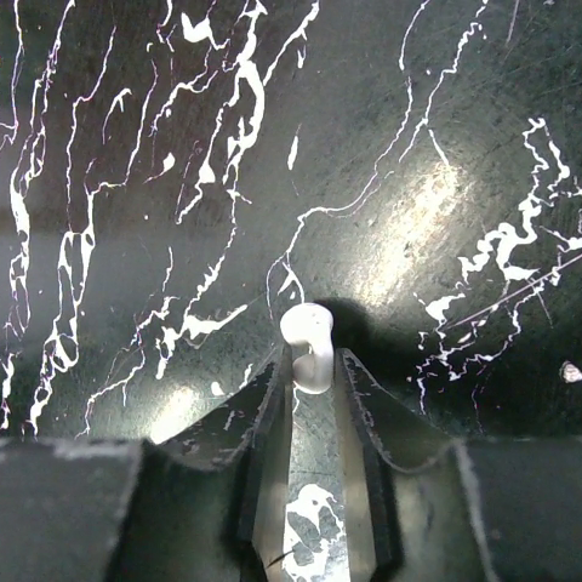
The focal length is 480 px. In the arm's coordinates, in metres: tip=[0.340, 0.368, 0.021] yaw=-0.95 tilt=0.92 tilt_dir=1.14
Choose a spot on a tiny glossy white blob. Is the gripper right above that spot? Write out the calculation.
Tiny glossy white blob: pixel (307, 324)
Going straight down, the gripper lands at: (310, 358)
Offset right in the image ≈ -0.001 m
Offset up in the image ≈ 0.011 m
Image right, in the arm's axes = (cos(yaw), sin(yaw)) = (cos(-0.95), sin(-0.95)) = (0.582, -0.813)
Image up, in the arm's axes = (-sin(yaw), cos(yaw)) = (0.813, 0.582)
Move = offset right · image right + offset up · image up = -0.001 · (0.582, -0.813) + 0.011 · (0.813, 0.582) = (0.008, 0.007) m
New position = tip + move = (0.340, 0.368) + (0.008, 0.007) = (0.348, 0.375) m
Length of the move = √(0.008² + 0.007²) = 0.011 m
Lined up (within 0.02 m)? 0.011 < 0.02, so yes
